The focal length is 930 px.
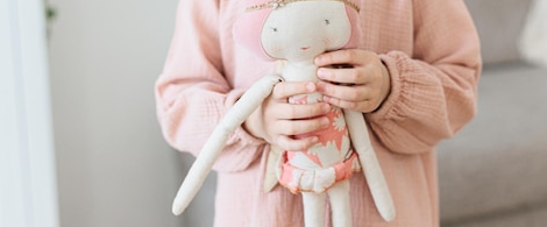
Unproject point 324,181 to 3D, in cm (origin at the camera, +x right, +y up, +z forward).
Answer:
(5, -7, 93)

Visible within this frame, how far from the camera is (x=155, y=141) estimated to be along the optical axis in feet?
6.99

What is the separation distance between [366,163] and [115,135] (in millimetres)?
1220

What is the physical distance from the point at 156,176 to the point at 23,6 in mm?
729

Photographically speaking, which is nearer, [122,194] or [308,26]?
[308,26]

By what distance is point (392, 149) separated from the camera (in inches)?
41.9

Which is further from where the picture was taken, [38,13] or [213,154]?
[38,13]

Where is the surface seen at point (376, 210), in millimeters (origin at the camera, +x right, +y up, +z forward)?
(115, -108, 1038)

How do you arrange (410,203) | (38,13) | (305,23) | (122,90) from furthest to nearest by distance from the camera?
(122,90) → (38,13) → (410,203) → (305,23)

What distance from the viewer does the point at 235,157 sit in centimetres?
107

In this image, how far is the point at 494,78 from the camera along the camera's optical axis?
7.37ft

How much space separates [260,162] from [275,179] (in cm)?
6

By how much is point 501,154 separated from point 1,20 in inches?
37.4

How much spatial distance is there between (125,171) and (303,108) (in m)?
1.27

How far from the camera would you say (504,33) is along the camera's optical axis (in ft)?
7.75

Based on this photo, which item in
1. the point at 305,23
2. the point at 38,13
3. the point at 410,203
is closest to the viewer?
the point at 305,23

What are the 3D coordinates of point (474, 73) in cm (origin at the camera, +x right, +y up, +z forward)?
(24, 5, 111)

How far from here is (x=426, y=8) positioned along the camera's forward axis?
1088mm

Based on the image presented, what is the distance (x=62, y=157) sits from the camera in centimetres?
205

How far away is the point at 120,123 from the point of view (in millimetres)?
2086

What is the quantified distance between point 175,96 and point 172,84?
0.9 inches

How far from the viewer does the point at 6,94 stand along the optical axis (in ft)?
5.02
